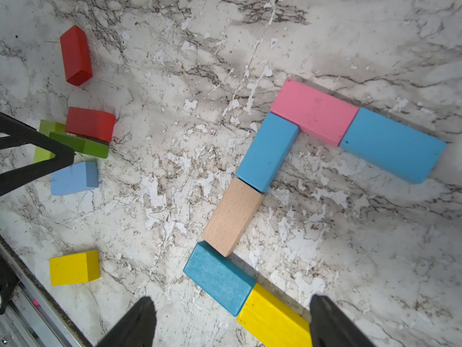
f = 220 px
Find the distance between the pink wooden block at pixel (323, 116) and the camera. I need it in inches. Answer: approximately 6.7 in
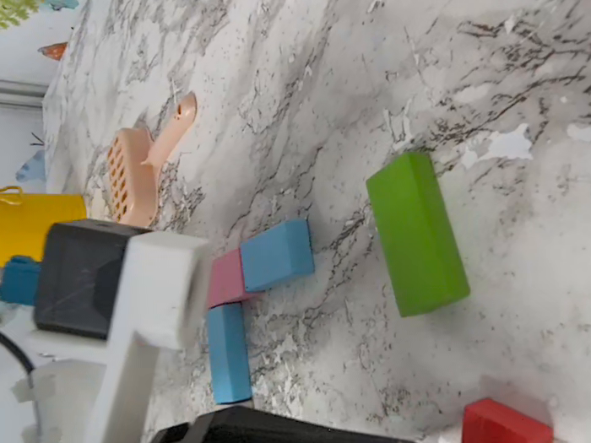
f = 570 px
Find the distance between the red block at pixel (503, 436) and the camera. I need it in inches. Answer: approximately 7.8 in
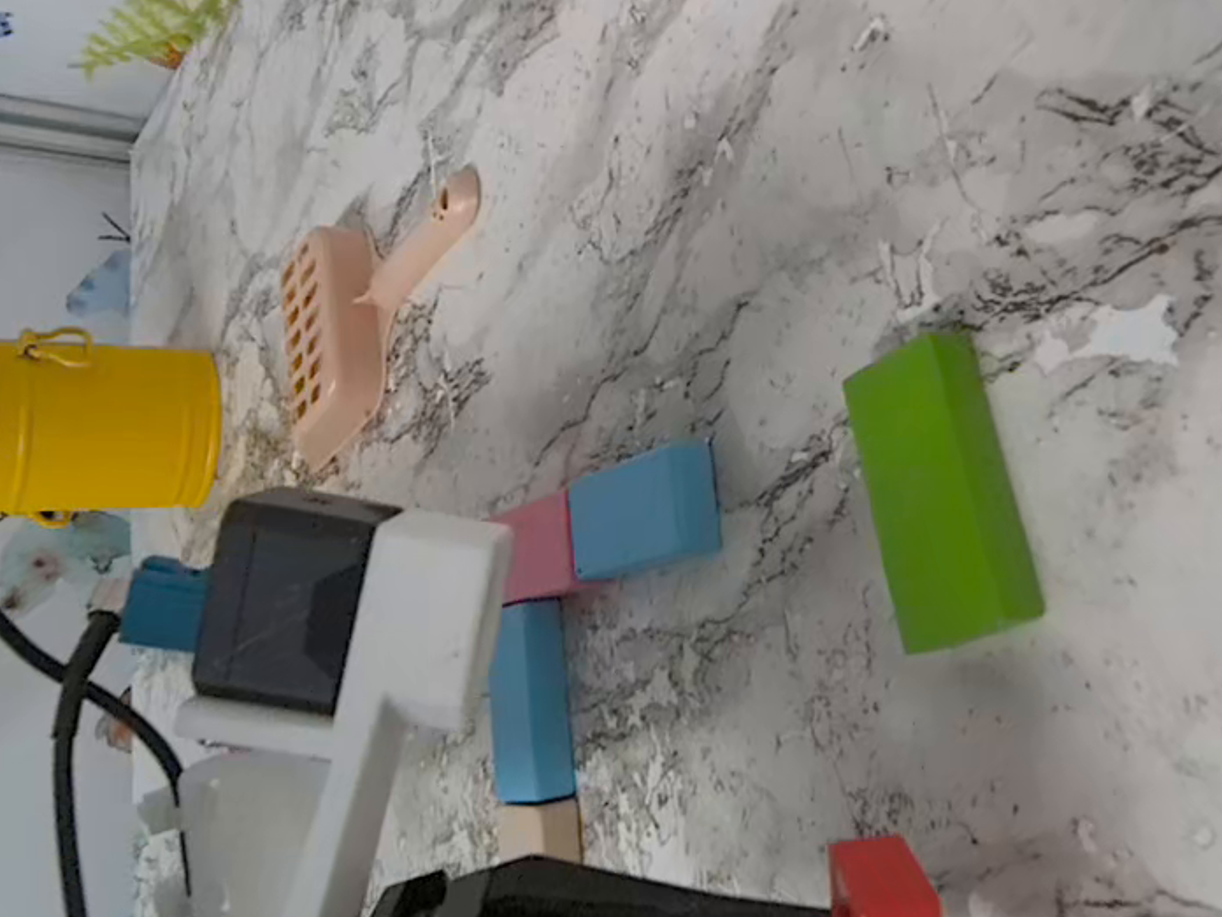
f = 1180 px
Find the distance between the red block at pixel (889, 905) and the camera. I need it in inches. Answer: approximately 7.6 in
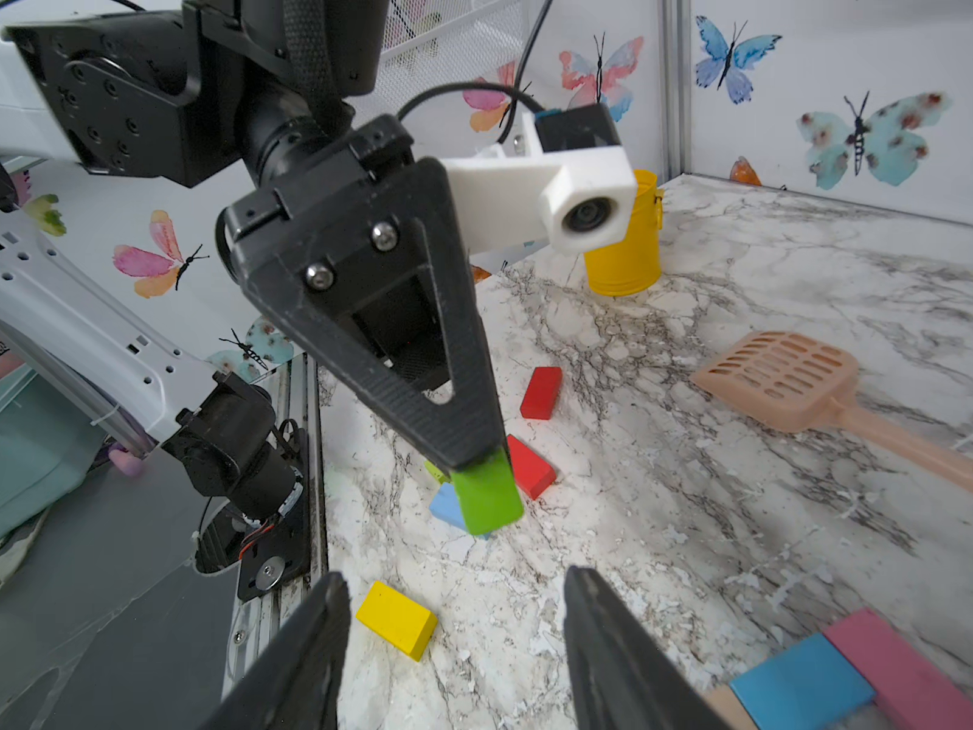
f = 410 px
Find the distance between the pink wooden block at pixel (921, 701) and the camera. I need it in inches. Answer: approximately 7.7 in
